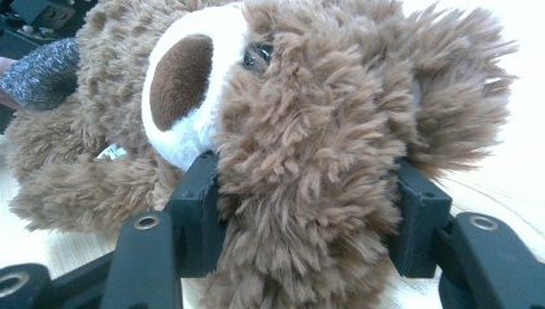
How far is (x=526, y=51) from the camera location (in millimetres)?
205

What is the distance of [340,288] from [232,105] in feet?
0.196

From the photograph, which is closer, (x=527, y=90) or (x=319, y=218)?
(x=319, y=218)

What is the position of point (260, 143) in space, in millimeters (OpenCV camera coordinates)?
(-3, -3, 79)

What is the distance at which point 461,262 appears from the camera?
6.1 centimetres

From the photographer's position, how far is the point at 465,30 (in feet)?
0.272

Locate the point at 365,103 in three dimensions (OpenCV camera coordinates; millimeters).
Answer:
(26, -14, 78)

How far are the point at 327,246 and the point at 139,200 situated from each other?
115 millimetres

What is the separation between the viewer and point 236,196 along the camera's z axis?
3.27 inches

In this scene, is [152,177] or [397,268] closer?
[397,268]

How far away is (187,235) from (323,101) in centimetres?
5.1

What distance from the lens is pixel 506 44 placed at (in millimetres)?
83

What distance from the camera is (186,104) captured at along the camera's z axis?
10.2 centimetres

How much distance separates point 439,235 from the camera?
0.070 meters

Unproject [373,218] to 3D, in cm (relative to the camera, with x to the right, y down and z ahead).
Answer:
(2.8, 1.8, 7.7)

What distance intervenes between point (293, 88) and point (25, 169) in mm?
211

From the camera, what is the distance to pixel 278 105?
3.12 inches

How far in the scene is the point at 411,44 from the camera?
3.32 inches

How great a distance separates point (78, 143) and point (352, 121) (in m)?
0.184

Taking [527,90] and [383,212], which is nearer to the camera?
[383,212]

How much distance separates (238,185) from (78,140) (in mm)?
158
